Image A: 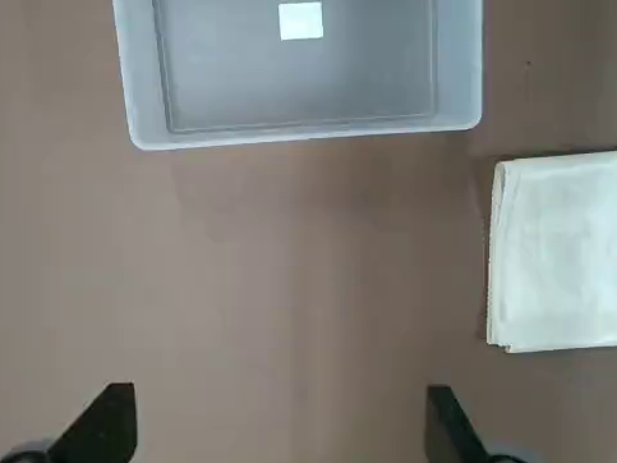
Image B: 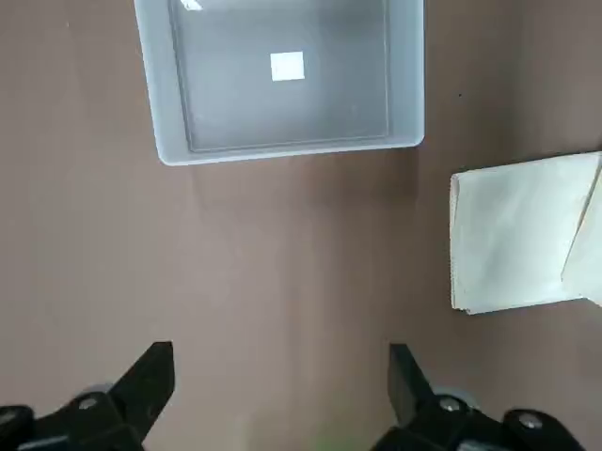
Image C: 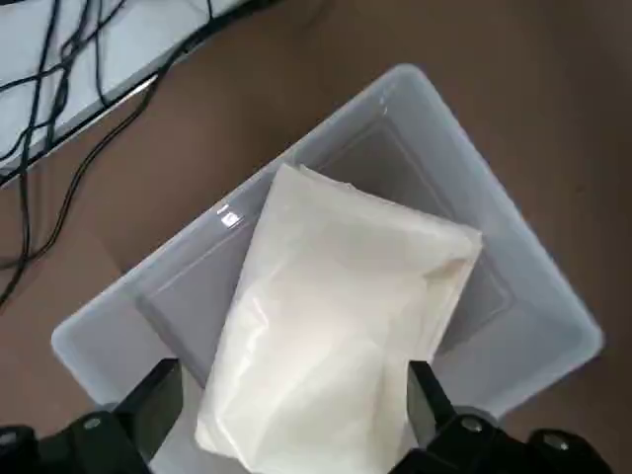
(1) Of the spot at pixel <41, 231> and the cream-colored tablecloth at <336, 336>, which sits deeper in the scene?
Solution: the spot at pixel <41, 231>
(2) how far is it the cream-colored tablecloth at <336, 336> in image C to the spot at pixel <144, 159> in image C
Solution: around 24.6 centimetres
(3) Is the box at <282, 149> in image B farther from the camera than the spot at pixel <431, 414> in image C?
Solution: yes
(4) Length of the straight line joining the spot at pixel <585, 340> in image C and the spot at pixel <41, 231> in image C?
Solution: around 48.0 centimetres
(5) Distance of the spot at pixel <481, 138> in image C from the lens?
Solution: around 35.5 centimetres
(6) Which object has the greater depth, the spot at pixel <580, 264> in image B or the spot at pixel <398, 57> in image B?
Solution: the spot at pixel <580, 264> in image B
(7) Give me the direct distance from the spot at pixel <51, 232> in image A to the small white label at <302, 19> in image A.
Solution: around 36.5 centimetres
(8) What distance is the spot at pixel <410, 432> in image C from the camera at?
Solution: around 29.9 centimetres
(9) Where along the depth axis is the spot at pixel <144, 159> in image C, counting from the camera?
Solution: around 36.5 centimetres
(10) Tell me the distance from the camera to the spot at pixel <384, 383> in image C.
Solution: around 28.9 centimetres
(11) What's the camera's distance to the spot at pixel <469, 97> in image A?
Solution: around 46.8 centimetres
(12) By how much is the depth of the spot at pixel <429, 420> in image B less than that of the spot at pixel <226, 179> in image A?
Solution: 46.8 centimetres
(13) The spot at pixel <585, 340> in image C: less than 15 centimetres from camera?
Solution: no
